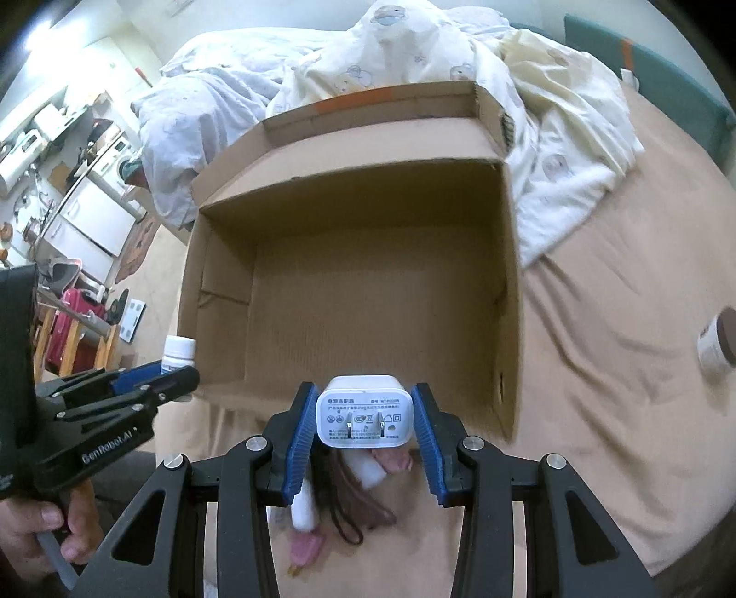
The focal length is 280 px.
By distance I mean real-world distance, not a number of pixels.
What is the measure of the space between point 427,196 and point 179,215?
20.45 inches

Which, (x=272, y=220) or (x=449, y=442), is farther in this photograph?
(x=272, y=220)

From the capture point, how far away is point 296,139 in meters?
0.323

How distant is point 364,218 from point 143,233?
2544mm

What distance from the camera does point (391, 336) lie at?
0.264m

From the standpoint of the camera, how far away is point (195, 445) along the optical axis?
28.7cm

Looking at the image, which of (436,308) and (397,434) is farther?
(436,308)

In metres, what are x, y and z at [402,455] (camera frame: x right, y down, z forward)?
(0.032, 0.117, 0.223)

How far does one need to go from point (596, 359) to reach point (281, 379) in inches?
12.80

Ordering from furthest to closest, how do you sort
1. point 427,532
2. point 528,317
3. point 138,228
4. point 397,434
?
point 138,228
point 528,317
point 427,532
point 397,434

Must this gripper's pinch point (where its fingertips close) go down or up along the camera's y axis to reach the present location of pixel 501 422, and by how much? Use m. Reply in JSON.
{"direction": "down", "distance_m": 0.033}

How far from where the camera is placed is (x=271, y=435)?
0.081 m

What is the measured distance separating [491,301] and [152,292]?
1758mm

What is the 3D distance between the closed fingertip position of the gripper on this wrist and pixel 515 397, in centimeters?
8.3

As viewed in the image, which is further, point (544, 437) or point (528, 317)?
point (528, 317)

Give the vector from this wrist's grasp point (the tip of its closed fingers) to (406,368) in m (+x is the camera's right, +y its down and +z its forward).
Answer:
(0.036, 0.009, 0.125)

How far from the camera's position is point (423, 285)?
260 mm

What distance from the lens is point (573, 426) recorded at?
0.615 feet

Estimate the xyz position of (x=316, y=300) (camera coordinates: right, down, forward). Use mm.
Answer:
(-52, -20, 294)

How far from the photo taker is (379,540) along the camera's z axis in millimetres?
195

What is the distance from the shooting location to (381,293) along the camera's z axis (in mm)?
272

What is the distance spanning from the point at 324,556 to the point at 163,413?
30.7cm

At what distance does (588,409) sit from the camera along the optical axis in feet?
0.613

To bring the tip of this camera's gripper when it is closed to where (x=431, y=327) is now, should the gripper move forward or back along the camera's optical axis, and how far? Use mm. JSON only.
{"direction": "forward", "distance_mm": 124}

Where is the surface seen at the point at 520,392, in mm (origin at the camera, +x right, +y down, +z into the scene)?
(85, 40, 135)

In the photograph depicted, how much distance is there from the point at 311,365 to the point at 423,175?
0.207 meters

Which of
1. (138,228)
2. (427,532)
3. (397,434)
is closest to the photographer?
(397,434)
